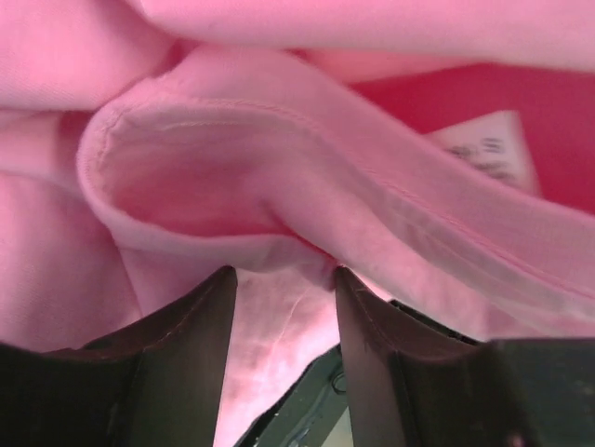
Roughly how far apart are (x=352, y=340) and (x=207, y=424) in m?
0.05

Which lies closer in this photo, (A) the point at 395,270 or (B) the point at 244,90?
(B) the point at 244,90

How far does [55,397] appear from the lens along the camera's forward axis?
45 millimetres

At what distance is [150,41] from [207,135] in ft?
0.08

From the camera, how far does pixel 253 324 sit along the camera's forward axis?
0.484 feet

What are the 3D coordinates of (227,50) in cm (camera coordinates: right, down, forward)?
(-1.7, -4.1, 8.4)

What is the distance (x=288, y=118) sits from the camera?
89 mm

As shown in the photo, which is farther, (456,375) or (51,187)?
(51,187)

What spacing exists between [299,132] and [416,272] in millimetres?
59

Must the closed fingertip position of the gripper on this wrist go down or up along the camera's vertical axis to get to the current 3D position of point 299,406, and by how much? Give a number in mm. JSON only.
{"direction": "down", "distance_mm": 130}

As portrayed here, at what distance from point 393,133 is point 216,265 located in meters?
0.07

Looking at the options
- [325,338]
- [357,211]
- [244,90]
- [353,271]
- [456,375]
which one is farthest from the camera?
[325,338]

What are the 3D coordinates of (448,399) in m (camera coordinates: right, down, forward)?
(0.018, 0.021, 0.044)

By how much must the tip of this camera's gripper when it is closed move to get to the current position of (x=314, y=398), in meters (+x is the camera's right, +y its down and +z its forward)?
(0.019, 0.130, 0.168)

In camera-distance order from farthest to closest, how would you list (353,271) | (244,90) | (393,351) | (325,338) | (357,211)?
(325,338), (353,271), (357,211), (244,90), (393,351)

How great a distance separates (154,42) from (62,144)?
0.04 metres

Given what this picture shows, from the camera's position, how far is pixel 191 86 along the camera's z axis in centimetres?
8.5

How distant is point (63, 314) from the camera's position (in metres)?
0.12

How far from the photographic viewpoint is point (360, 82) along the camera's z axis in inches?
3.66

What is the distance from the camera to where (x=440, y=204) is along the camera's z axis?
3.67 inches

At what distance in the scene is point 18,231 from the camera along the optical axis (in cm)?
10.2

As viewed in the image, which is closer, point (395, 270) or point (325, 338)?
point (395, 270)

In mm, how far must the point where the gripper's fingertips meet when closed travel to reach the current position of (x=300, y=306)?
16

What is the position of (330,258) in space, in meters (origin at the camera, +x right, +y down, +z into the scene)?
(0.011, 0.011, 0.134)

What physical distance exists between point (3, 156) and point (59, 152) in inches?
0.49

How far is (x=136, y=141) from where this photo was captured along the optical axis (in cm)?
9.3

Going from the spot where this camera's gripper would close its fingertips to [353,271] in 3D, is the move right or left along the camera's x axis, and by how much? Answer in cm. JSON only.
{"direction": "right", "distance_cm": 2.5}
